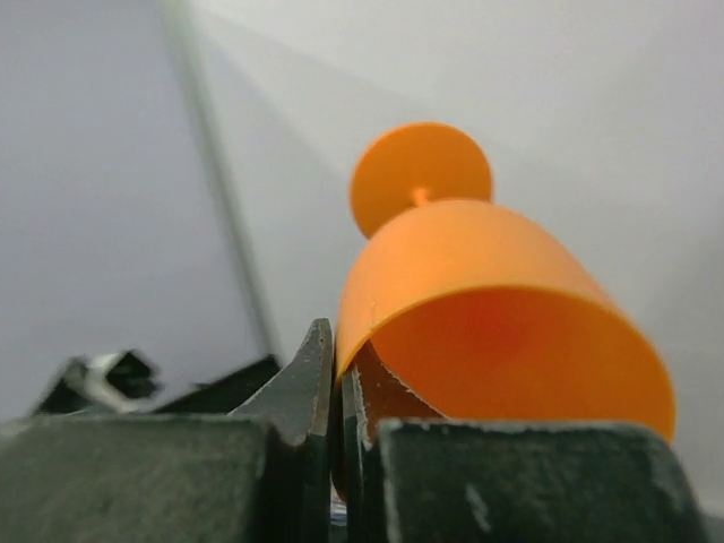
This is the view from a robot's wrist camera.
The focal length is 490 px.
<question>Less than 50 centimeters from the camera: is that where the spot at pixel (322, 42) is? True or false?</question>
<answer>False.</answer>
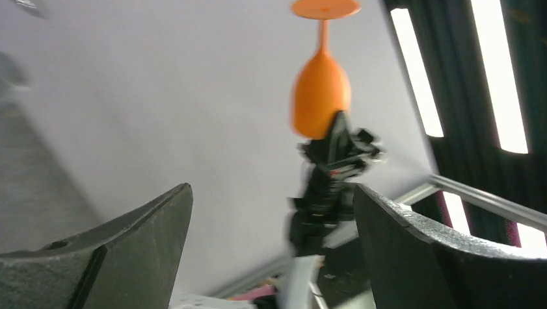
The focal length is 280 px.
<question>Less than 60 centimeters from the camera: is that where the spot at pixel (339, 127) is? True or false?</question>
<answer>True.</answer>
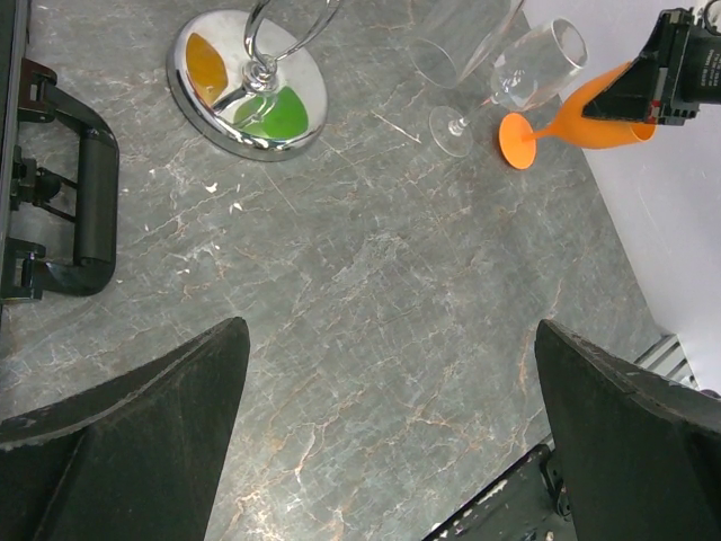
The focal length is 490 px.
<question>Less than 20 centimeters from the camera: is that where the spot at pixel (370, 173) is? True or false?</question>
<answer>False.</answer>
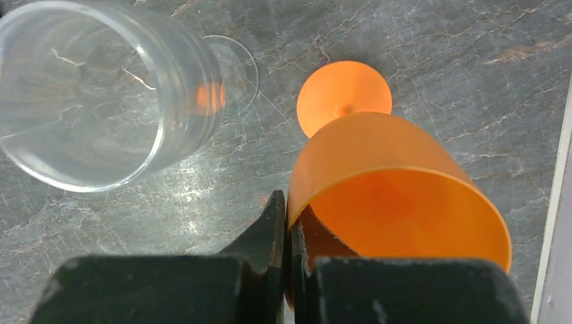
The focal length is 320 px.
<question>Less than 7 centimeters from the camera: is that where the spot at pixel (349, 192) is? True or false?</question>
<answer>False.</answer>
